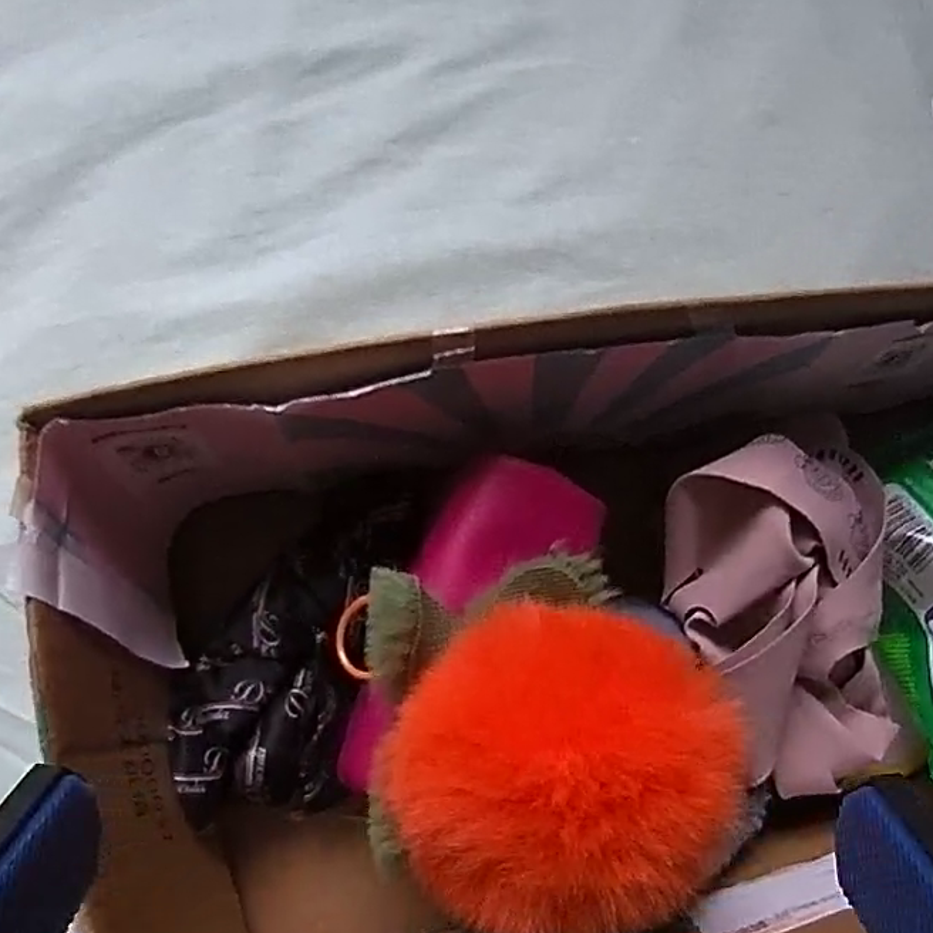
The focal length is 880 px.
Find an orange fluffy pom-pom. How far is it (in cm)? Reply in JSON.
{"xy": [561, 777], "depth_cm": 15.2}
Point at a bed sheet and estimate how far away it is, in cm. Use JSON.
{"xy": [309, 20], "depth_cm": 33.5}
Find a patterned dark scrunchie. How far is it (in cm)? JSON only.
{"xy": [260, 707], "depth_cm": 24.7}
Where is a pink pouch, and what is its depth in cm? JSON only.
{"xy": [507, 514], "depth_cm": 23.1}
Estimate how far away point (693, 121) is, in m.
0.333
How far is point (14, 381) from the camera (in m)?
0.299
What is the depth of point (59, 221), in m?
0.312
